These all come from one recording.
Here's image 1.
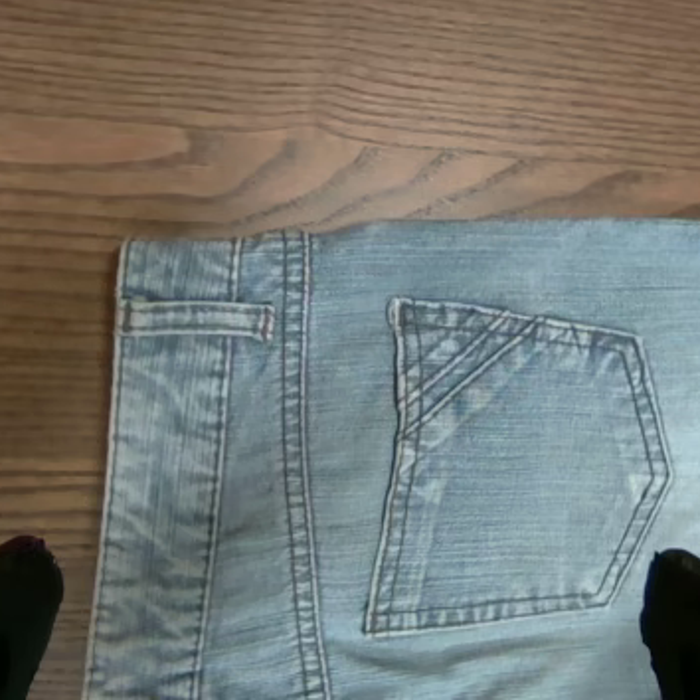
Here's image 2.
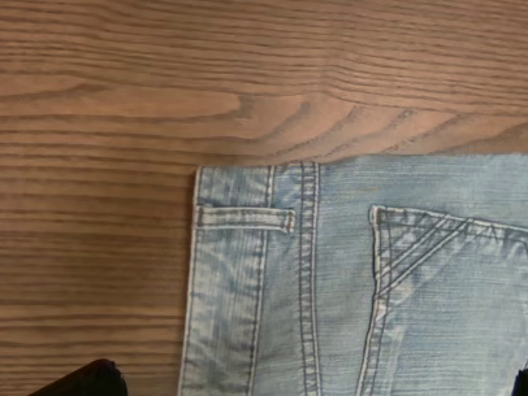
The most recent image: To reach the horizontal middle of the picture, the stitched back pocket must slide left.
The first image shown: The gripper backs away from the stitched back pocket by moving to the left.
